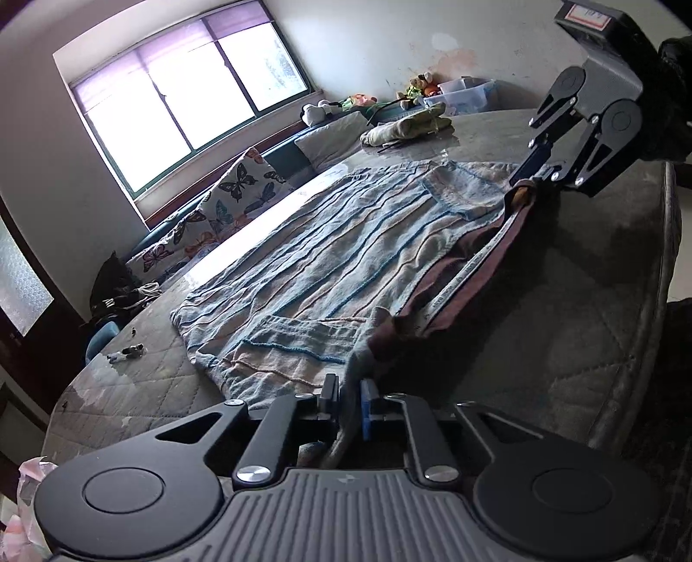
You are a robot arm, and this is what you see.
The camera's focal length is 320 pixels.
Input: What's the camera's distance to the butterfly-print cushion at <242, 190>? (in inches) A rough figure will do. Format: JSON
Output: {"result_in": 74}
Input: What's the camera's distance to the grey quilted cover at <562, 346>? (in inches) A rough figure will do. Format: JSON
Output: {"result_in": 6}
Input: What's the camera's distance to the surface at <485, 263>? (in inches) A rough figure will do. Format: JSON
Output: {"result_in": 7}
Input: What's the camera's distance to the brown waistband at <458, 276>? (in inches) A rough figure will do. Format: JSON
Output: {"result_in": 8}
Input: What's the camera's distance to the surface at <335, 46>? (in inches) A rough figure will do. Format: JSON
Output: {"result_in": 85}
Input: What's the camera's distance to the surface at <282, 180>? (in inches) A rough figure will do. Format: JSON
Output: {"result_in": 78}
